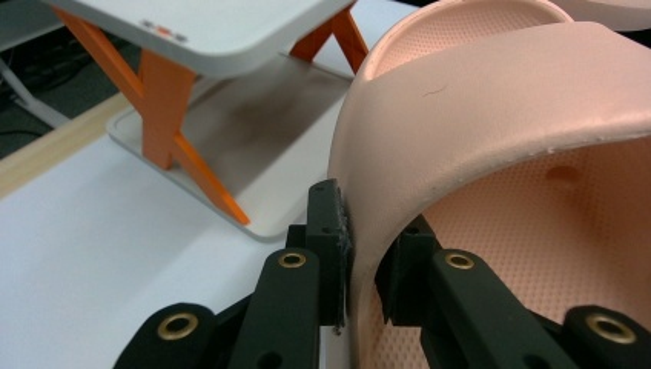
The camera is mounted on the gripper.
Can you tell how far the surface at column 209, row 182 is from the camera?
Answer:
0.263 meters.
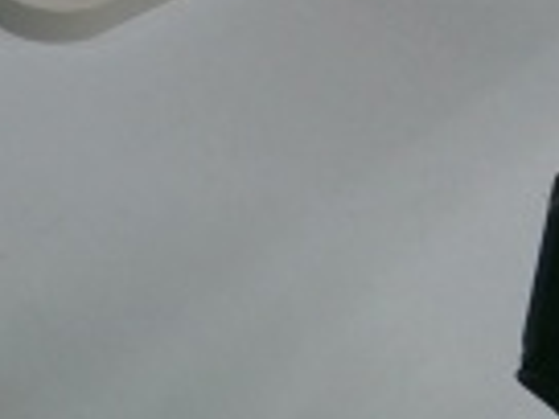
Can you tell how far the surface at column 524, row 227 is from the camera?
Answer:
0.250 meters.
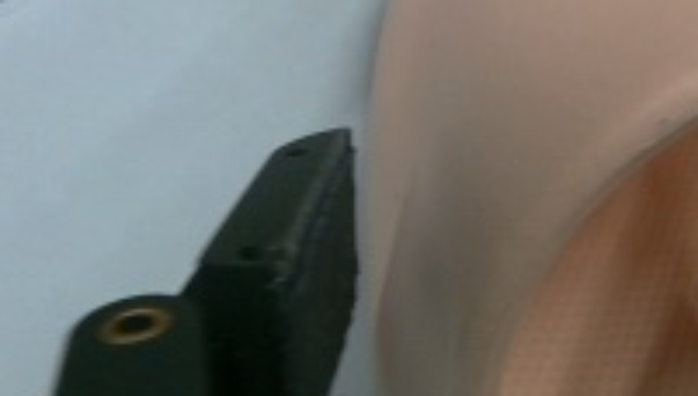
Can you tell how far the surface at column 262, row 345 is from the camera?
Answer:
0.072 meters.
